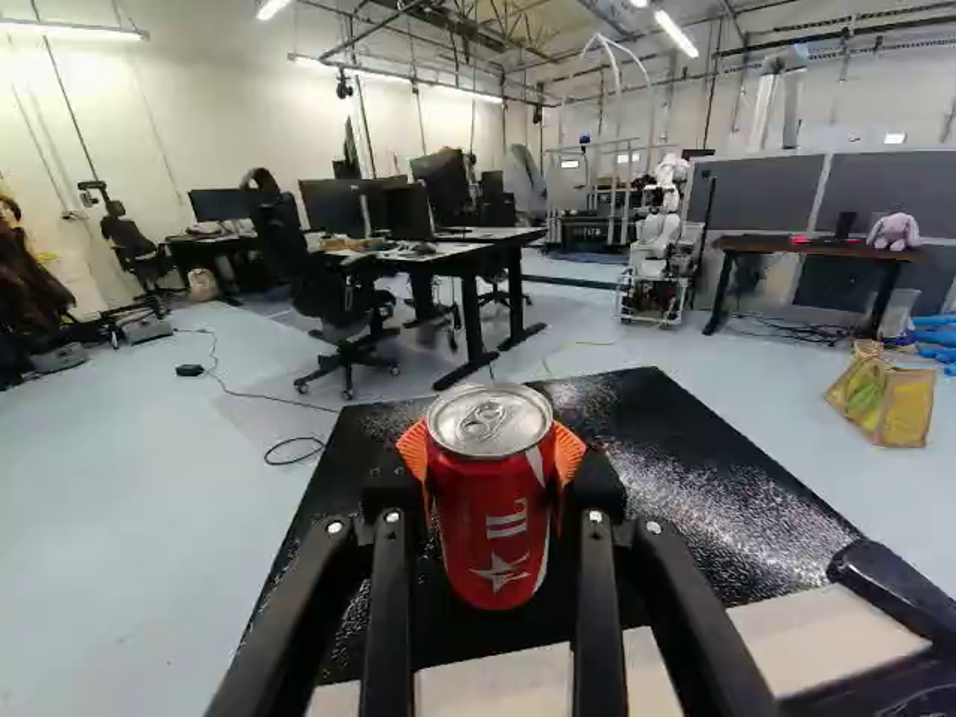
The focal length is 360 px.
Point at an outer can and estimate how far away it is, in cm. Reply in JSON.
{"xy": [489, 432], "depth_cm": 15.0}
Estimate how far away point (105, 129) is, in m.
3.715
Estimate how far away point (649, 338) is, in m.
2.700
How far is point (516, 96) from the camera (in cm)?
665.9
